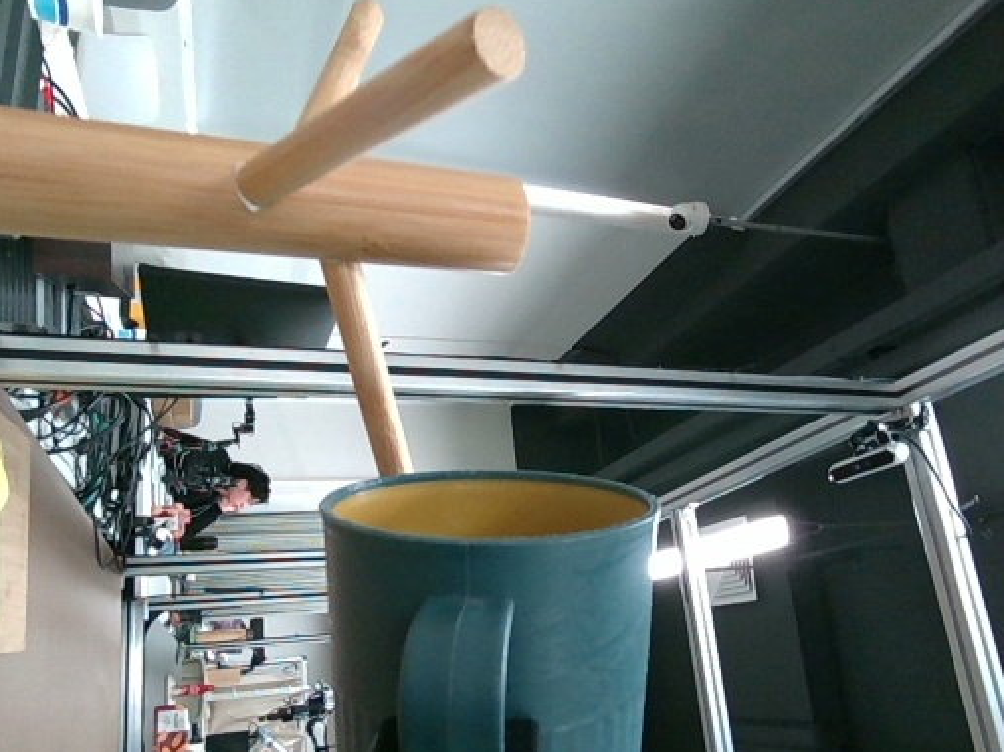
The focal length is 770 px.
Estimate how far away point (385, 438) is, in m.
0.206
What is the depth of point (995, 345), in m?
0.974
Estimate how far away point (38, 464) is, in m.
0.964
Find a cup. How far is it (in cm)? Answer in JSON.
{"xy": [492, 592], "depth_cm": 14.8}
